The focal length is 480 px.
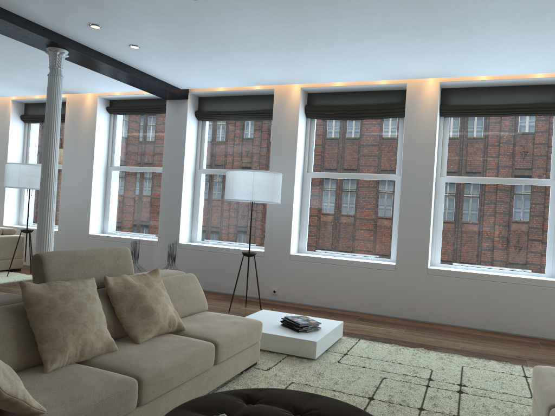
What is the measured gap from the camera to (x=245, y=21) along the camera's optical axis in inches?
174

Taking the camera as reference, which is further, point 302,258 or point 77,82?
point 77,82

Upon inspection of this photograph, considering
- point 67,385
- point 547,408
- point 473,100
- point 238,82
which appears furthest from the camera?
point 238,82

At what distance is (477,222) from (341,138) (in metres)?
2.14

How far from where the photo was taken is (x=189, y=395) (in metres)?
2.93

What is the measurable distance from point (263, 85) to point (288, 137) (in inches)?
31.6

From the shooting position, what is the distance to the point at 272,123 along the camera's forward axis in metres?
6.84

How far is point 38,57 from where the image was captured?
19.8 ft

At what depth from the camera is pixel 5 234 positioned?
786 centimetres

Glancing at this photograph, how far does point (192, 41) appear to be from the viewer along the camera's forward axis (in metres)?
5.08

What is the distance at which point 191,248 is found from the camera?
7298 mm

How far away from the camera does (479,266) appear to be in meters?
6.02

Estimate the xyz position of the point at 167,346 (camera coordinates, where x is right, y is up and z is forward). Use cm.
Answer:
(-68, -86, 298)

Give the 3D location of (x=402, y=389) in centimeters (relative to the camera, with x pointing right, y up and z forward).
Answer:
(92, -134, 354)

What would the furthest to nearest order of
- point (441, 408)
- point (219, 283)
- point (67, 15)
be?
point (219, 283) → point (67, 15) → point (441, 408)

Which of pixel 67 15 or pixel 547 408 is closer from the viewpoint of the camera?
pixel 547 408

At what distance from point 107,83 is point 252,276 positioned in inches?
141

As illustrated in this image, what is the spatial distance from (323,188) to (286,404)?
4790 mm

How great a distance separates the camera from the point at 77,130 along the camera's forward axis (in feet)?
27.0

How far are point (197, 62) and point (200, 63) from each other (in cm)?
5

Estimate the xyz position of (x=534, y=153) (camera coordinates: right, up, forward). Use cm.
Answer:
(315, 68, 591)

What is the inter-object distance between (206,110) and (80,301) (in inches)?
209

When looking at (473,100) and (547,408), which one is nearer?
(547,408)
